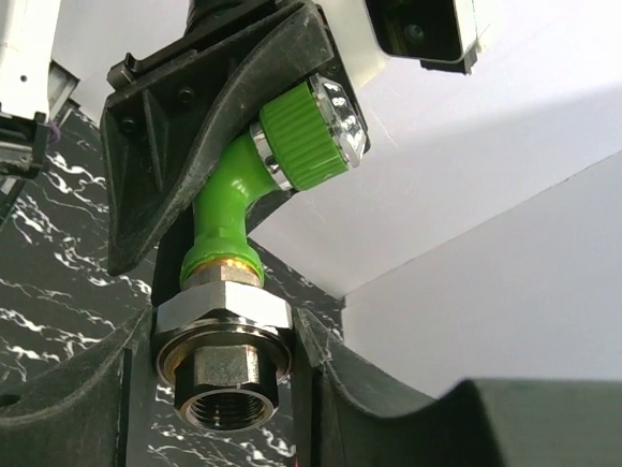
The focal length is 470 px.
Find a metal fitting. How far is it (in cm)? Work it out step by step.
Location: (224, 322)
Opposite edges: (218, 431), (226, 280)
Size in pixels = sqrt((226 - 218)**2 + (431 - 280)**2) = 151 px
Physical size ~ 4.0 cm
Depth = focal length * physical size / size in pixels = 470 * 4.0 / 151 = 12.5 cm
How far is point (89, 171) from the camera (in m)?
0.706
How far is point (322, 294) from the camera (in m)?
1.045
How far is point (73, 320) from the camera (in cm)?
56.9
